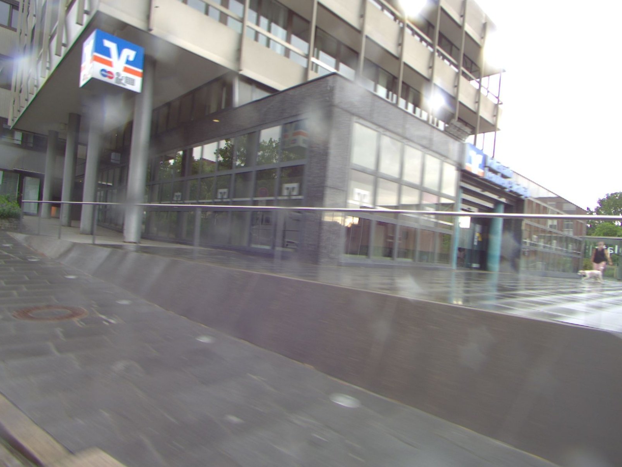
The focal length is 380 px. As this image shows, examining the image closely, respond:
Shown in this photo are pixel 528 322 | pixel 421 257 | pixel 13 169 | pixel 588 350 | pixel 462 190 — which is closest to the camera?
pixel 588 350

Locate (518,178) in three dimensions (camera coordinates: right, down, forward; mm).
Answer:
(8227, -2113, 15248)

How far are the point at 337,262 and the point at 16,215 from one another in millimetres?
12023

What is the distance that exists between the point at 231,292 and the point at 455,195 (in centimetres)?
877

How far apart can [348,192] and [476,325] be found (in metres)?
5.22

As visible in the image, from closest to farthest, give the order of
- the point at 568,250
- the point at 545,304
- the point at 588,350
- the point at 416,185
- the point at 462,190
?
the point at 588,350 < the point at 545,304 < the point at 416,185 < the point at 462,190 < the point at 568,250

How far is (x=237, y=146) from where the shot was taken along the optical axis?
10.6 m

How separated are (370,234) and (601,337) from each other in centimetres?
610

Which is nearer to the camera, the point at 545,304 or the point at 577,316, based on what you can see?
the point at 577,316

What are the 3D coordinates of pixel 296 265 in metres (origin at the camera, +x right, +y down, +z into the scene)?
(-0.31, 0.65, 8.08)

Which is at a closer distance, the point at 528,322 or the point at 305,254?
the point at 528,322

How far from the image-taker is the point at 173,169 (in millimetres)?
13523

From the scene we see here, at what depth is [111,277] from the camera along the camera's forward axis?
7.04 metres

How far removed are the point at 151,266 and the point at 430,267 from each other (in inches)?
295

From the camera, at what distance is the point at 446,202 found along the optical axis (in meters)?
12.0

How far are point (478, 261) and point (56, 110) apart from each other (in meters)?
19.3

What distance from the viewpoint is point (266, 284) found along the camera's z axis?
5.05 m

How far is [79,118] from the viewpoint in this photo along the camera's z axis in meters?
17.3

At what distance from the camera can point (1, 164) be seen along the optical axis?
23.9 metres

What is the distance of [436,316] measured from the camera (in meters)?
3.75

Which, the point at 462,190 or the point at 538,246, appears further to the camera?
the point at 538,246

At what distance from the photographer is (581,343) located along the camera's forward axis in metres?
3.04

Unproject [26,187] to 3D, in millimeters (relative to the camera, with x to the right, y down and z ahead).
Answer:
(-18325, -2829, 24813)
